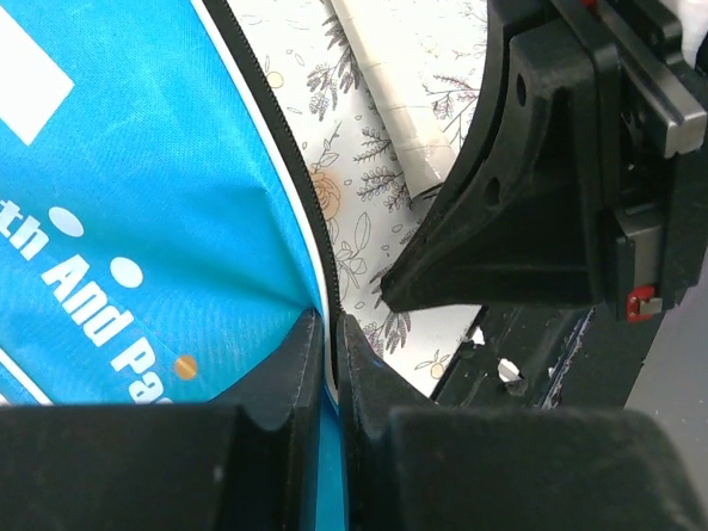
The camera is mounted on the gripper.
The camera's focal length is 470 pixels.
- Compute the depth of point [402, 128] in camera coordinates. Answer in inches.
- 9.4 in
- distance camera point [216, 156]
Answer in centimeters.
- 14.1 cm
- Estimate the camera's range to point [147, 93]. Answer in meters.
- 0.142 m
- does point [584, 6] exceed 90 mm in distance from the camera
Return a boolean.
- true
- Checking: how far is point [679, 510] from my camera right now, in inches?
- 1.2 in
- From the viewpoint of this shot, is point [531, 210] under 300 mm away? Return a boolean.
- true
